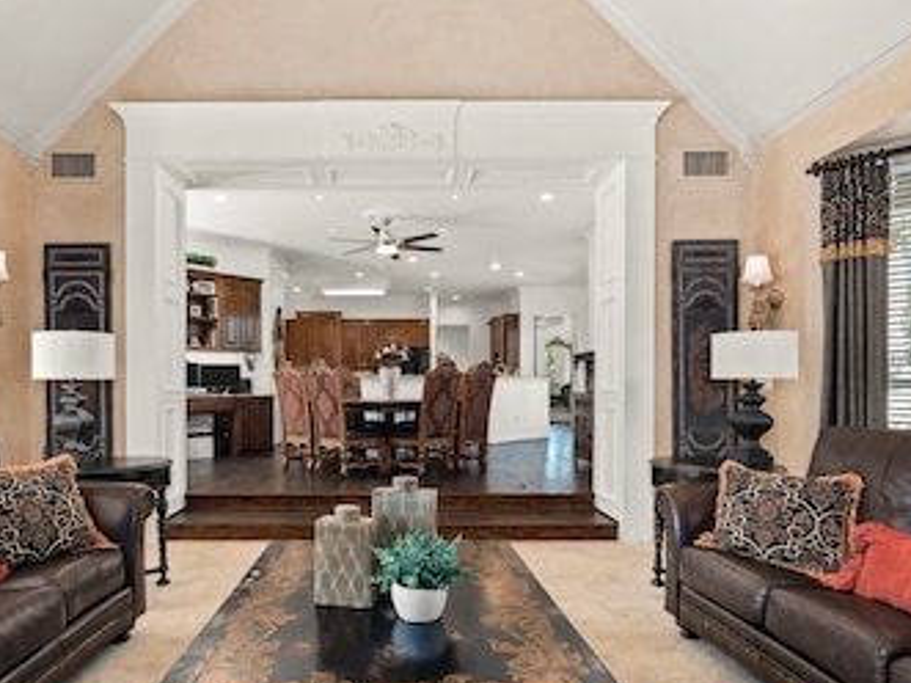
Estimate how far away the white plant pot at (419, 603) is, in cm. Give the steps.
Opposite edges: (389, 592), (448, 598)
Real size ≈ 16.6 cm
Size in pixels = √((448 − 389)² + (598 − 592)²) = 59 px
Focal length ≈ 760 px
Distance = focal length × real size / size in pixels = 760 × 16.6 / 59 = 213.8 cm
